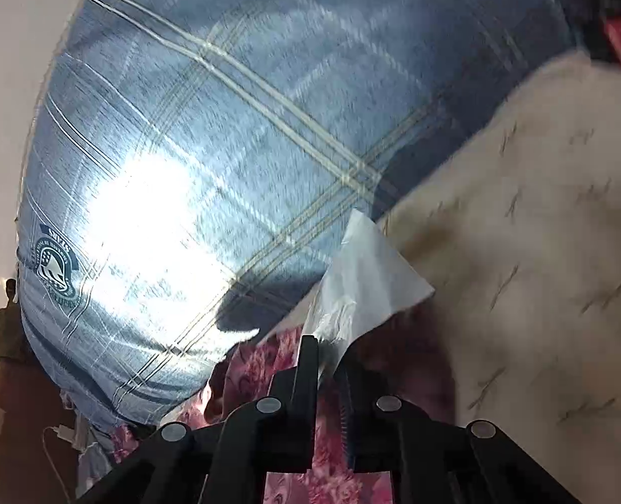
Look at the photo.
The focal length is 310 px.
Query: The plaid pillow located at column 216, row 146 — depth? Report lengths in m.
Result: 0.226 m
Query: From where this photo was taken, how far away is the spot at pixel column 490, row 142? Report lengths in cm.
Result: 18.9 cm
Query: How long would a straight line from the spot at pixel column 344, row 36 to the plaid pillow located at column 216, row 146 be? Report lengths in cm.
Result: 12.6 cm
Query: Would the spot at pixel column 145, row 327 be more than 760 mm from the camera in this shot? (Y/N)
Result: N
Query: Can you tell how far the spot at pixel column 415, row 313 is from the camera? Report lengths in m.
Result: 0.173 m
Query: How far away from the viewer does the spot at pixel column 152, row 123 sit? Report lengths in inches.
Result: 8.5 in
